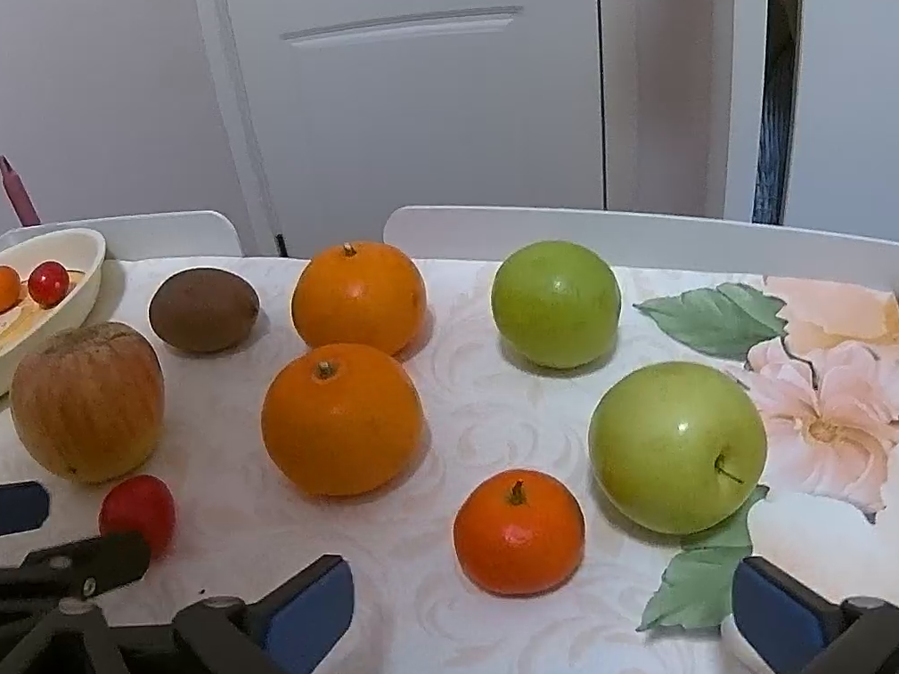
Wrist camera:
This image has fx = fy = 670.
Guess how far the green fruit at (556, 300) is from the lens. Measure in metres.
0.251 metres, roughly.
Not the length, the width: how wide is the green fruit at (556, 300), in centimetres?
I'd put it at 5.1 centimetres.
